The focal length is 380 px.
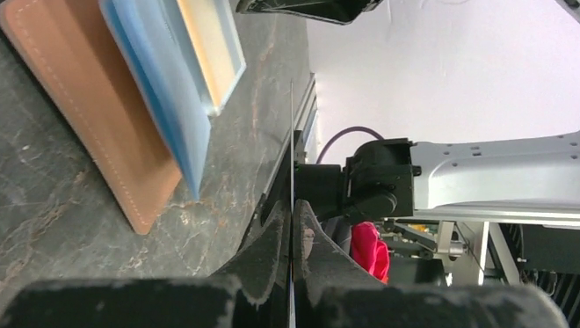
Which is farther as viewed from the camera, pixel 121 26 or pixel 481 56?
pixel 481 56

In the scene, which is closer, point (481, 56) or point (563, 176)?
point (563, 176)

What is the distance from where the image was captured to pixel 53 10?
0.120m

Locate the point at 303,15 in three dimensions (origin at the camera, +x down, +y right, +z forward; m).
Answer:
(-0.090, 0.008, 0.230)

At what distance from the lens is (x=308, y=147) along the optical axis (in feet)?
2.012

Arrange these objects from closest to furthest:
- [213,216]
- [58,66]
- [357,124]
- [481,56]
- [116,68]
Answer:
[58,66], [116,68], [213,216], [481,56], [357,124]

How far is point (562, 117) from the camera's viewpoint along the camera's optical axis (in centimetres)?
65.3

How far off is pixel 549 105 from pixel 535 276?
455 millimetres

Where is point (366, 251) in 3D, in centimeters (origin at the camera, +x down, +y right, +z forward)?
(18.0, 16.0, 78.7)

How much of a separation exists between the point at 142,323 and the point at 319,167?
420 millimetres

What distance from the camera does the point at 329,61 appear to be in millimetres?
682

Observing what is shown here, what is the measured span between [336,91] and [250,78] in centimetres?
41.2

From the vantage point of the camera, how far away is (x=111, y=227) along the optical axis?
0.507 feet

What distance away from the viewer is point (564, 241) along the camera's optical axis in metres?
0.868

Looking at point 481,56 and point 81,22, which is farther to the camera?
point 481,56

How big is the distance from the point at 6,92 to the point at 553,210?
2.447ft

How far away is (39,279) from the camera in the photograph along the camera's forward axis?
0.122 m

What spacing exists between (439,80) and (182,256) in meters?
0.593

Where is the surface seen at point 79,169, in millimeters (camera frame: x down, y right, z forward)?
(2, -76, 137)

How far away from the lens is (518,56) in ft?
2.036

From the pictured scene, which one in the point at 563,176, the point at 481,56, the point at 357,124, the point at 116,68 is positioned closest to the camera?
the point at 116,68

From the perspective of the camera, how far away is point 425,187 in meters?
0.393

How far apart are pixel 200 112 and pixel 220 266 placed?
0.120m
